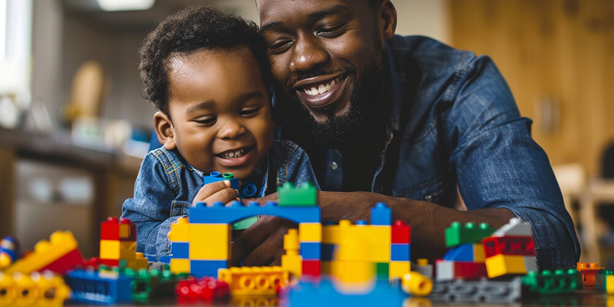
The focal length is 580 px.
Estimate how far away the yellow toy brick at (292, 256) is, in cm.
65.5
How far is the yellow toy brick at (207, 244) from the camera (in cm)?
67.0
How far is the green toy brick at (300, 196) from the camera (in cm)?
63.8
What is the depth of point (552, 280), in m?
0.641
